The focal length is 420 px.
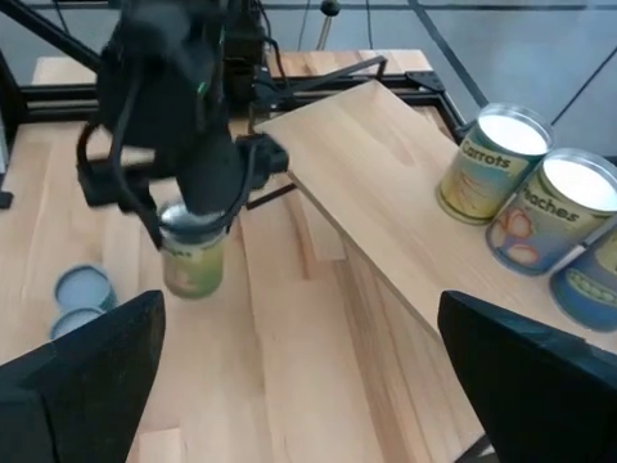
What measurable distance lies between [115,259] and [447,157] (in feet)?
1.408

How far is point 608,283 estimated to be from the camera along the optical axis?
35.2 centimetres

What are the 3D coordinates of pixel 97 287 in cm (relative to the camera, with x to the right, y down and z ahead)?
(-24.6, 6.5, 45.9)

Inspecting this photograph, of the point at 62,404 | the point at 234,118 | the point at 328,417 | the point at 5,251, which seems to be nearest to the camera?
the point at 62,404

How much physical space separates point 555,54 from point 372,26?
1.253 metres

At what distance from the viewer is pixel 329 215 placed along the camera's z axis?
426mm

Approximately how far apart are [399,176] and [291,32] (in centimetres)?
203.2

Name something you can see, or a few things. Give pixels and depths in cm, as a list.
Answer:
- green-labelled can [193, 259]: 40.2 cm

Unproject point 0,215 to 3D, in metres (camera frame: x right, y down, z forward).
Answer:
(-0.421, -0.022, 0.524)

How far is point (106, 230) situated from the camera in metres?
0.538

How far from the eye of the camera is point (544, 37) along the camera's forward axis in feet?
10.130

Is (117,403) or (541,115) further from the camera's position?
(541,115)

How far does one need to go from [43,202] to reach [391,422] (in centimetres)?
53.3

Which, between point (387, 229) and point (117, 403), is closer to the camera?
point (117, 403)

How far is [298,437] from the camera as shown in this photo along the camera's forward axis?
42.9 centimetres

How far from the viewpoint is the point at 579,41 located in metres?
3.105

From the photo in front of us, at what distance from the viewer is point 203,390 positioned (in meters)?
0.439

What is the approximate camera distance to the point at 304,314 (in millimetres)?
513
